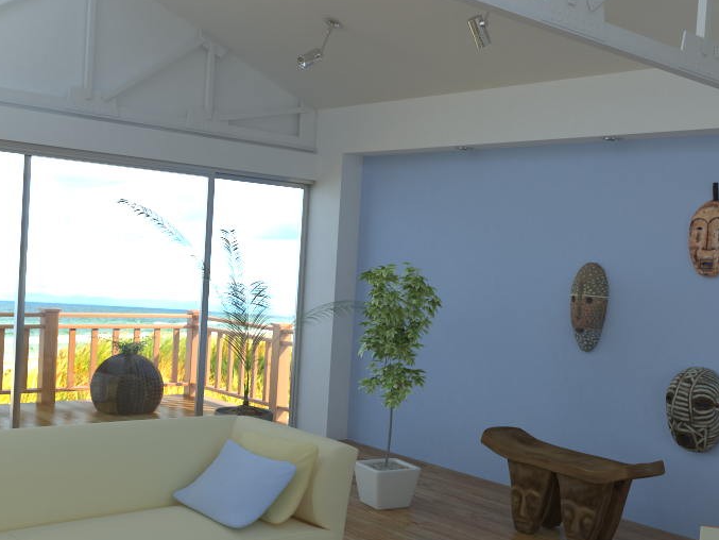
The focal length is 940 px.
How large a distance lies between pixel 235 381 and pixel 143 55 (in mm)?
2426

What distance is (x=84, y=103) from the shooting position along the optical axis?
6293 mm

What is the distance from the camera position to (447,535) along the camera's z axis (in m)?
4.86

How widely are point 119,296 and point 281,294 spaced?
135cm

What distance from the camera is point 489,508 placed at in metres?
5.44

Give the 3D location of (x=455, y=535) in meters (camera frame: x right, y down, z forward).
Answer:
(0.50, 1.39, 4.87)

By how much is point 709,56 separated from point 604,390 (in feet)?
7.53

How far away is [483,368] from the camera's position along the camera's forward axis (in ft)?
20.5

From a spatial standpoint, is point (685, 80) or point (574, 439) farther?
point (574, 439)

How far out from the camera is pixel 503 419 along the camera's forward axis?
6084 mm

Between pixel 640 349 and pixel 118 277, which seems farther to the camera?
pixel 118 277

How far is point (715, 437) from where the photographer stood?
15.9 feet

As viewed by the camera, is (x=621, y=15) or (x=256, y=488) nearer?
(x=256, y=488)

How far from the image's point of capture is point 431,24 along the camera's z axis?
5537 mm

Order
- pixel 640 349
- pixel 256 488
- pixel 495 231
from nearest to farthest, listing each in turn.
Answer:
pixel 256 488, pixel 640 349, pixel 495 231

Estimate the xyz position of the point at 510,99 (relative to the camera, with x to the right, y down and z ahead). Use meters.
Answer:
(0.95, -1.07, 5.89)

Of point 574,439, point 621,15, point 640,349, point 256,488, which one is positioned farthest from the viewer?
point 574,439

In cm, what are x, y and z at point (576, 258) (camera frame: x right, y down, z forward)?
(132, -7, 568)

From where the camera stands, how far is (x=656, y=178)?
207 inches

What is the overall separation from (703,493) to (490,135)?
100 inches

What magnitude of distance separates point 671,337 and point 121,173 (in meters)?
3.74

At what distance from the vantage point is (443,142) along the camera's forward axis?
635 centimetres

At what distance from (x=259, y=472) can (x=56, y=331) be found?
299 centimetres
